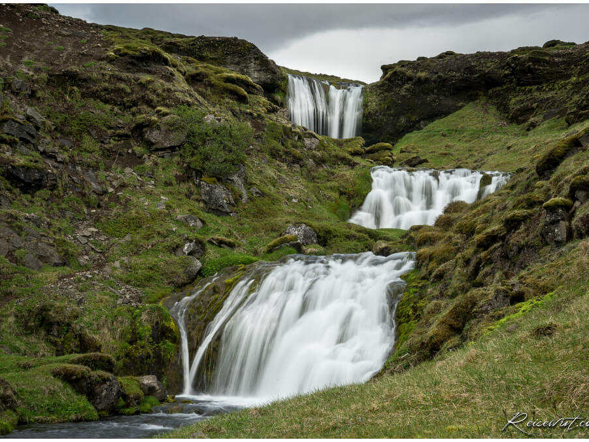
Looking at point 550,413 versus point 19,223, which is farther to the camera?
point 19,223

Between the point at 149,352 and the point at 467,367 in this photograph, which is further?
the point at 149,352

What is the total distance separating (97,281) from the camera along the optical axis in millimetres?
22103

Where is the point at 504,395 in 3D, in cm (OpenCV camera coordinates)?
(371, 308, 765)

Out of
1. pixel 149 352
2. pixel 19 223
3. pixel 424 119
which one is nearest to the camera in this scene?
pixel 149 352

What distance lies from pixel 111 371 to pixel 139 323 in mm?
3132

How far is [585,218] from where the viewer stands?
13.5 meters

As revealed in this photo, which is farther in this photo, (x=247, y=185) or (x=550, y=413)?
(x=247, y=185)

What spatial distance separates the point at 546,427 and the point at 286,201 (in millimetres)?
33087

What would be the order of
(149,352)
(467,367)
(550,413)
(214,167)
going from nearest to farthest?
(550,413) < (467,367) < (149,352) < (214,167)

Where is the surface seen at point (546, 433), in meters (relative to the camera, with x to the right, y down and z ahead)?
(3.61, 3.04, 6.20)

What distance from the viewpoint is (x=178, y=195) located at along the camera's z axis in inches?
1292

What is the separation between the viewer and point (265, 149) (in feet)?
151

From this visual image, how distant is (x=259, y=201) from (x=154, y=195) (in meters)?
8.84

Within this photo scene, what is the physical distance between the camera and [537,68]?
68.1 m

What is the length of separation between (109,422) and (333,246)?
65.4 ft

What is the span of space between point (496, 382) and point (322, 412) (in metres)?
3.61

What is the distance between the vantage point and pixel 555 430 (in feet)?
20.3

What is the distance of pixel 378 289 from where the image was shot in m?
20.8

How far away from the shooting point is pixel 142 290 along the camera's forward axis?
2296 cm

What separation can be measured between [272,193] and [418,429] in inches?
1269

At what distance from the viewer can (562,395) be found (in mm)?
7032

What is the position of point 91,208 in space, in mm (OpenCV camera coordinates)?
(-13431, -798, 28129)
